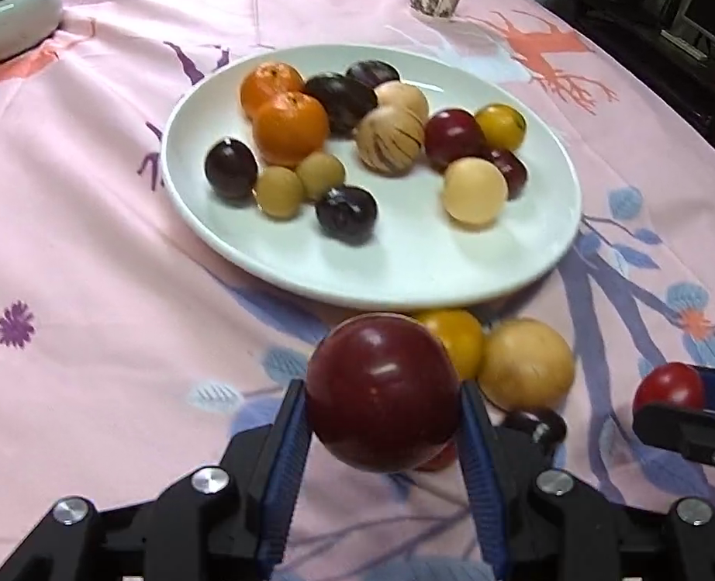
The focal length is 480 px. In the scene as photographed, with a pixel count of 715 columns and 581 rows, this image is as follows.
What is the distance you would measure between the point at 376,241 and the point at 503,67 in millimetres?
287

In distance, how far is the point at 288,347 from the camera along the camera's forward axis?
20.7cm

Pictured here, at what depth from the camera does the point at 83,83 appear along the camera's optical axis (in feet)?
1.076

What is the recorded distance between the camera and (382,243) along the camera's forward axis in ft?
0.834

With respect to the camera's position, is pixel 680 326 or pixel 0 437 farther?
pixel 680 326

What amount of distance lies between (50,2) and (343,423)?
56.0 cm

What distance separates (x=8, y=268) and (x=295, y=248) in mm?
169

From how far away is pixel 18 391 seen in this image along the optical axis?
17.9 centimetres

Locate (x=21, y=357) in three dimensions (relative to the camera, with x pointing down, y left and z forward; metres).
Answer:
(0.035, 0.165, 0.190)

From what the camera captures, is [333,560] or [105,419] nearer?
[333,560]

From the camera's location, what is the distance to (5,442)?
16.3 cm

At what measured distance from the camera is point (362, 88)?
282 mm

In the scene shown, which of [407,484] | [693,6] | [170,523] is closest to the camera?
[170,523]

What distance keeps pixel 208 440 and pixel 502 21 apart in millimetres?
566

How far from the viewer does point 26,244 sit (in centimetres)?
23.0

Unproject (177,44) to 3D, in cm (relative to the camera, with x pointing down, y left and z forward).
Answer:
(-22.7, 17.1, 38.1)

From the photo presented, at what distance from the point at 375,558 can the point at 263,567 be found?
11.2 cm

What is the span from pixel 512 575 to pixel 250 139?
0.949 feet

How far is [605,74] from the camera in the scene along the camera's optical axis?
0.445m

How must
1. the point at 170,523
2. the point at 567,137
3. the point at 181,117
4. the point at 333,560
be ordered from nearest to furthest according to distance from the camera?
the point at 170,523
the point at 333,560
the point at 181,117
the point at 567,137

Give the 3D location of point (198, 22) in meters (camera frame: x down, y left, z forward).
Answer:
(-0.281, 0.173, 0.430)

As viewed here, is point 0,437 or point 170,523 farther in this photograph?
point 0,437

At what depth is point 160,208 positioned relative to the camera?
258 mm
